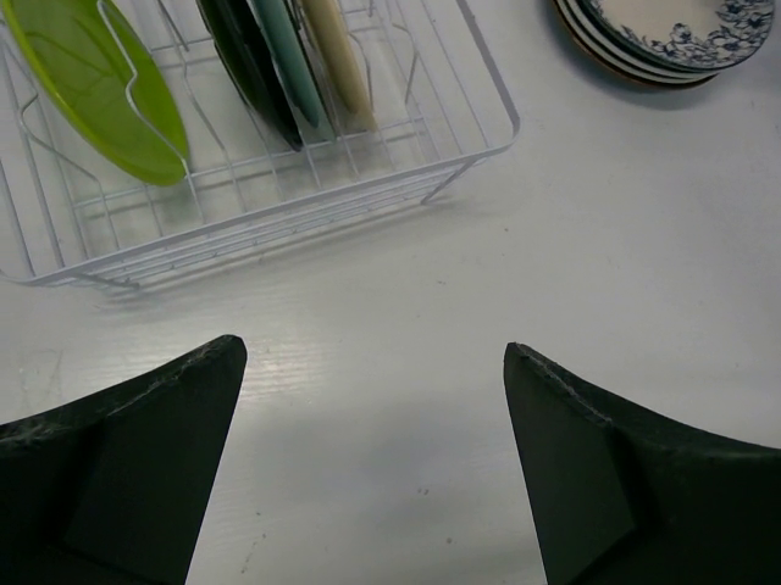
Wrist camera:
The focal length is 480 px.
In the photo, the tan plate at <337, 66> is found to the left of the gripper.
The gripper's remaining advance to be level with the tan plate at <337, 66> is 21.6 cm.
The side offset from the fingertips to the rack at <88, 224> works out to 21.5 cm left.
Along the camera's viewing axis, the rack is 34.5 cm out.
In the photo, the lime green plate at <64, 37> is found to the left of the gripper.
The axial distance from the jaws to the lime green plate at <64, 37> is 19.5 cm.
